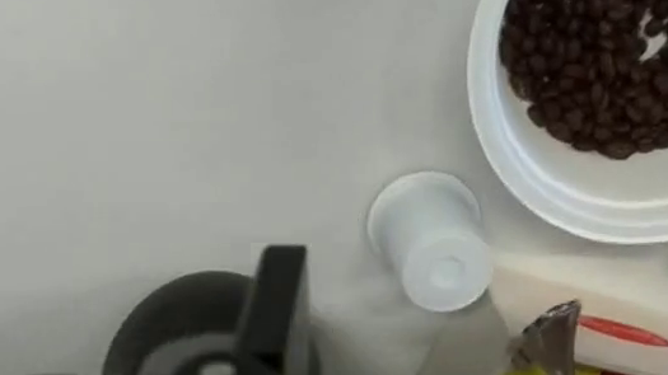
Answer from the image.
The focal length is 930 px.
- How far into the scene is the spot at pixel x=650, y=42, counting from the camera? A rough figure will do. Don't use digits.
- Thirty-eight centimetres
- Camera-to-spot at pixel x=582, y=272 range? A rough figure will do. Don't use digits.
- Forty-three centimetres
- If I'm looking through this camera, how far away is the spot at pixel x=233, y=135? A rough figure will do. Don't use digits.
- Thirty-eight centimetres
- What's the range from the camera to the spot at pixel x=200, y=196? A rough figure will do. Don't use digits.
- Thirty-nine centimetres
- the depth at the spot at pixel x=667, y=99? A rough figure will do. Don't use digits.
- Thirty-eight centimetres
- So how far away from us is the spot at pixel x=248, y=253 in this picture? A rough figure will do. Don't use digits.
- Forty-one centimetres
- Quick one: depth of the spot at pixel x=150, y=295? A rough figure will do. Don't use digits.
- Forty-one centimetres
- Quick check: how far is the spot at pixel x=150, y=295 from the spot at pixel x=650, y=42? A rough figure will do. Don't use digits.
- Twenty-four centimetres
